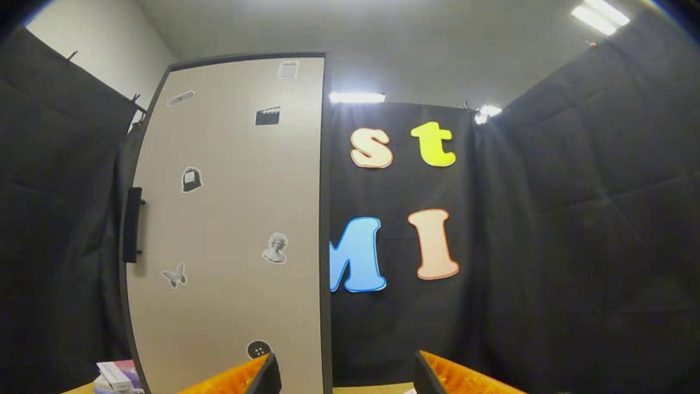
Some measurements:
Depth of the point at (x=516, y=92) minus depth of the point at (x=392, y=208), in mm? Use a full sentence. Compared with the point at (x=392, y=208), the point at (x=516, y=92) is farther from the lens by 1221mm.
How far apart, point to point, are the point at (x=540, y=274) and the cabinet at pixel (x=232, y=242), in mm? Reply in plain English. Straight-line distance, the point at (x=540, y=274) to the cabinet at pixel (x=232, y=242): 825mm.
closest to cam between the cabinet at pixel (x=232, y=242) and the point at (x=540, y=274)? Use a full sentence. In the depth comparison of the cabinet at pixel (x=232, y=242) and the point at (x=540, y=274), the closer one is the cabinet at pixel (x=232, y=242).
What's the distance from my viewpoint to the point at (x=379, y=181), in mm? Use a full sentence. The point at (x=379, y=181) has a depth from the camera of 1185mm.
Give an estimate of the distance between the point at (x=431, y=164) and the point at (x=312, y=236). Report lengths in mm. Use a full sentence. The vector from the point at (x=431, y=164) to the point at (x=312, y=236) has a length of 915mm.
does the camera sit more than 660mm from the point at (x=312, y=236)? no
